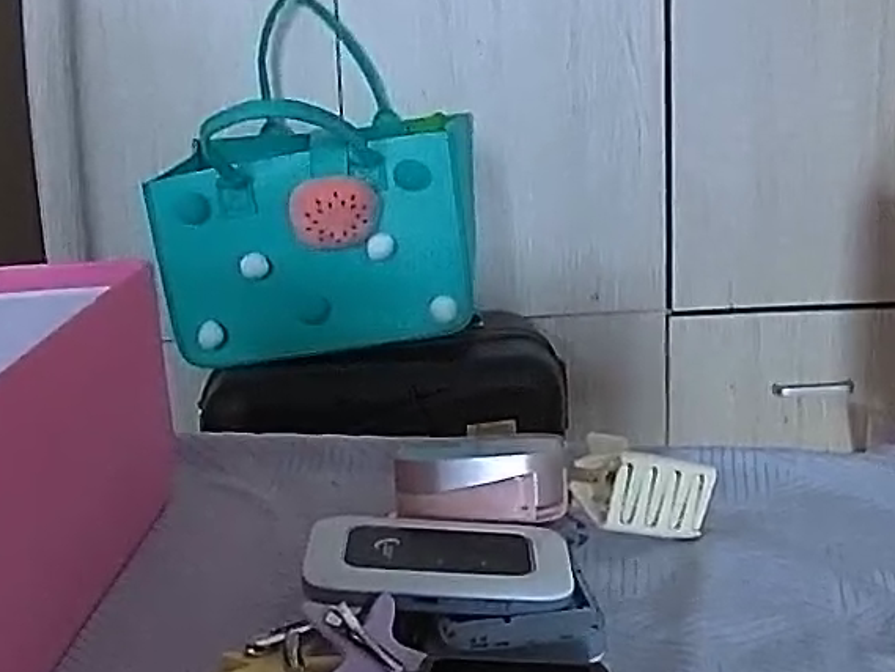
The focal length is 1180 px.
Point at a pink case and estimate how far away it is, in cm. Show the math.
Position in the image: (477, 487)
Endpoints: (394, 480), (567, 480)
Size in pixels = 567 − 394 = 173 px
Actual size ≈ 7.0 cm
Depth = focal length × actual size / size in pixels = 1180 × 7.0 / 173 = 47.7 cm
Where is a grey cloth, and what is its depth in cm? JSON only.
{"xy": [831, 660], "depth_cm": 40.2}
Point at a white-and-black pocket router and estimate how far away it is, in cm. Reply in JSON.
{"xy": [441, 561], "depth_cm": 41.9}
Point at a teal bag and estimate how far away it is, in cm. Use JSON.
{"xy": [312, 235], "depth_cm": 104.6}
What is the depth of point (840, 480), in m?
0.542
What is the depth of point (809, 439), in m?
1.441
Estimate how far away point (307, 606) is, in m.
0.375
